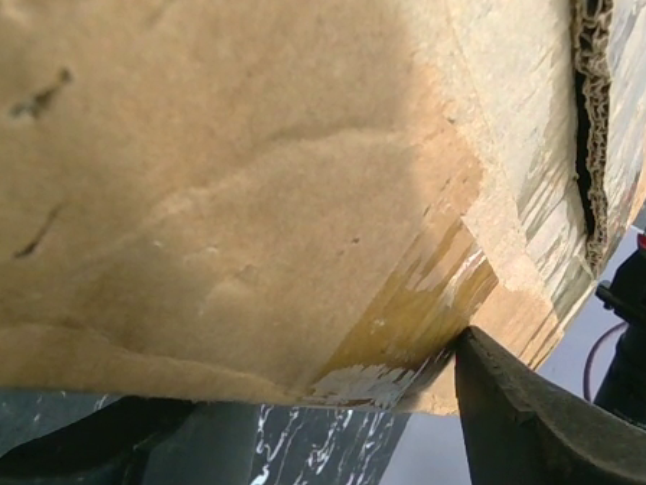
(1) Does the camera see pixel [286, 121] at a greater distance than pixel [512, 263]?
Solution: nope
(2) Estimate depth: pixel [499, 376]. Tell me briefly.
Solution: About 104 millimeters from the camera.
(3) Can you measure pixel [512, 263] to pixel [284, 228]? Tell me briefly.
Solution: Around 78 millimeters, point to point.
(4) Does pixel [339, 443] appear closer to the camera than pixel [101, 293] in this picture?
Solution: nope
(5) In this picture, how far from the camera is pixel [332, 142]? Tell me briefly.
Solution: Roughly 76 millimeters.
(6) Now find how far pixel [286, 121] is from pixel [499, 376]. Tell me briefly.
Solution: 60 millimeters or so.
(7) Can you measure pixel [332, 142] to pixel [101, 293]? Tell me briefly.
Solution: ~32 millimeters
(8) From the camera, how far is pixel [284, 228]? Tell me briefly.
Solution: It's about 79 millimeters away.
